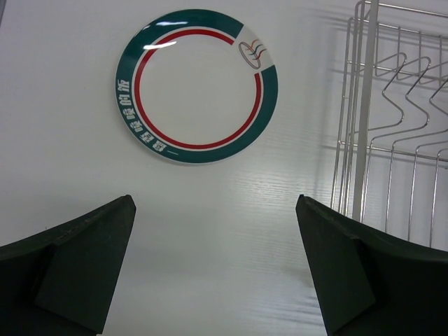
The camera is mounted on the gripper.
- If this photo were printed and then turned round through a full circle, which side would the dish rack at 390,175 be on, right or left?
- Right.
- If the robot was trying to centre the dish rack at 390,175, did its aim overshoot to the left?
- Yes.
